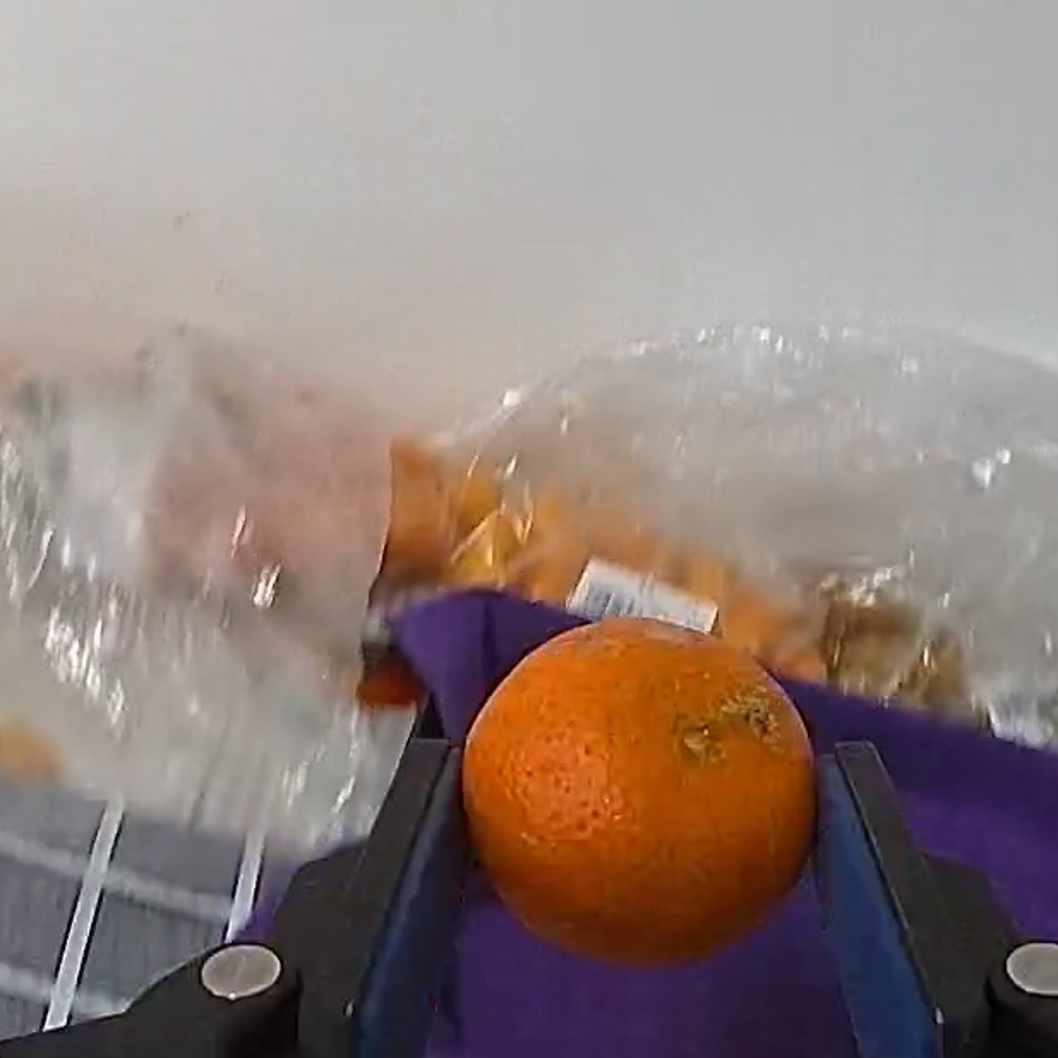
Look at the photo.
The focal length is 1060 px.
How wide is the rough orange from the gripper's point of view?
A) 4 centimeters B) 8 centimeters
A
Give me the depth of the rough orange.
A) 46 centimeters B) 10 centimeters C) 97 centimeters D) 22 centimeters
B
